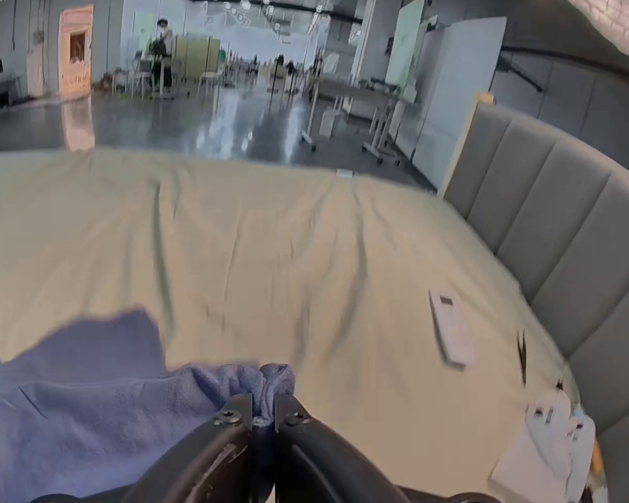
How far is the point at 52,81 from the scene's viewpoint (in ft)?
13.56

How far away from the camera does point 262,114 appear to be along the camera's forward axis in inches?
157.71

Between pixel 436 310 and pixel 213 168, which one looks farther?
pixel 213 168

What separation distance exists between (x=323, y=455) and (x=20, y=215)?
0.67m

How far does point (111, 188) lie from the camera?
51.5cm

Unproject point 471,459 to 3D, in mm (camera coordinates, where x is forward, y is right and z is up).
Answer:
(245, 189, -224)

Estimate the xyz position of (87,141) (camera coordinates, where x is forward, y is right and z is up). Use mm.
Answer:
(2239, -2267, 1214)

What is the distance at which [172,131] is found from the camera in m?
2.72

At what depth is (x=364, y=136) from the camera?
4042 millimetres

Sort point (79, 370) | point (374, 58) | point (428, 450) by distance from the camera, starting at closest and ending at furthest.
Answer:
point (79, 370), point (428, 450), point (374, 58)

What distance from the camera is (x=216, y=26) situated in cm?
497.0

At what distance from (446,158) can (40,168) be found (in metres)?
2.86

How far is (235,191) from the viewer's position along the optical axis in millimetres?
609

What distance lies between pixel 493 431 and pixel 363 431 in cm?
18.6

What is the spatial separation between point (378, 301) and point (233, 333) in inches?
8.58

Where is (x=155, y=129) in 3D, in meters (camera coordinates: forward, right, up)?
(2.719, -1.693, 1.405)

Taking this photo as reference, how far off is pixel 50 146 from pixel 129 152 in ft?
8.87

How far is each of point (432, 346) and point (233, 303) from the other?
0.28 m

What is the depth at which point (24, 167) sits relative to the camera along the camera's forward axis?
536 millimetres

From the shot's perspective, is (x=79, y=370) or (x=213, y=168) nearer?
(x=79, y=370)

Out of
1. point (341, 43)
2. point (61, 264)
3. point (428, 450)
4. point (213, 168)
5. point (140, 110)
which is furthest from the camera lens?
point (341, 43)

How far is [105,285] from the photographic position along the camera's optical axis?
309 millimetres

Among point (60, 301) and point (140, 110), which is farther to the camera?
point (140, 110)
